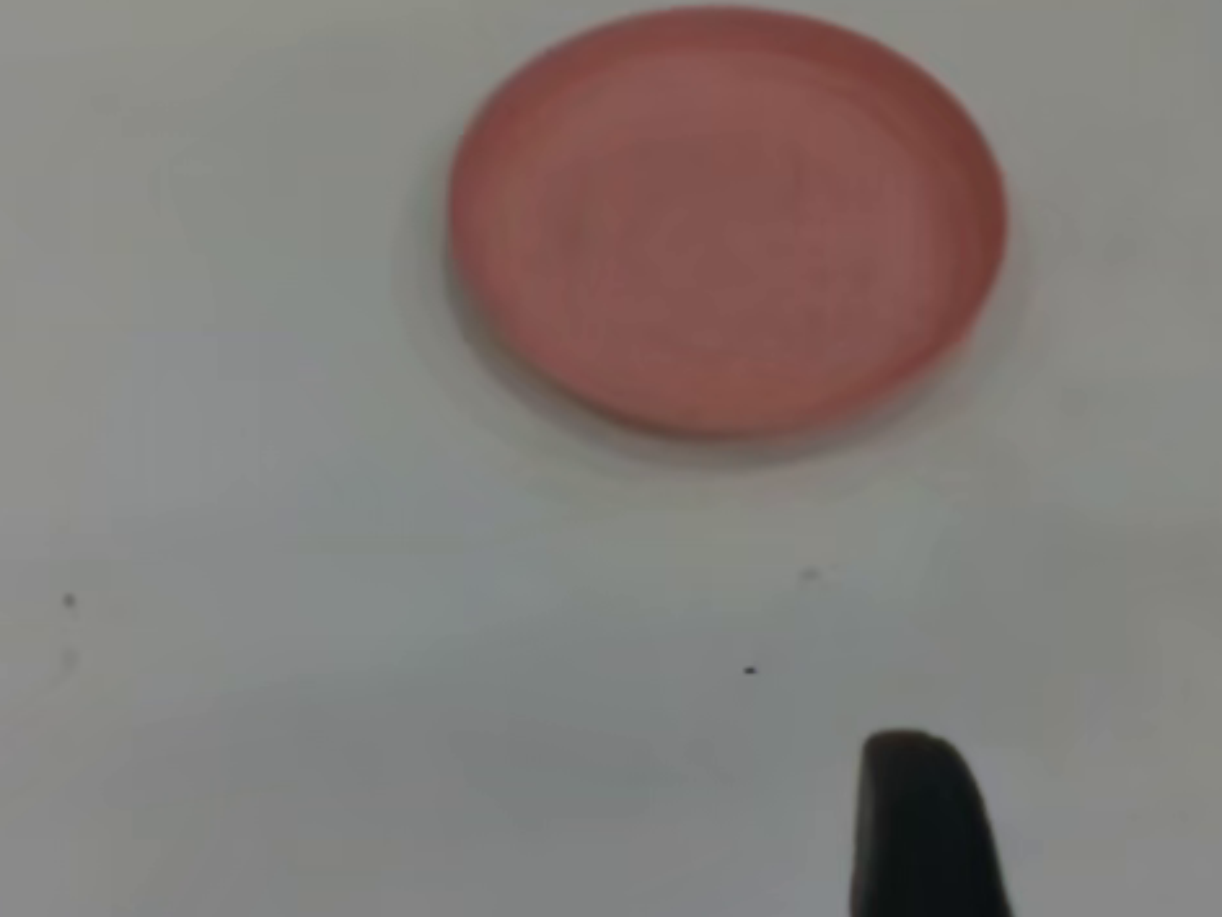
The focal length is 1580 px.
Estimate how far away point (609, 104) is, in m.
0.598
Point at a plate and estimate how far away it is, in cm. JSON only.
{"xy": [726, 218], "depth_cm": 57.5}
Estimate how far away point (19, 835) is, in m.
0.451
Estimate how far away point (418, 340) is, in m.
0.546
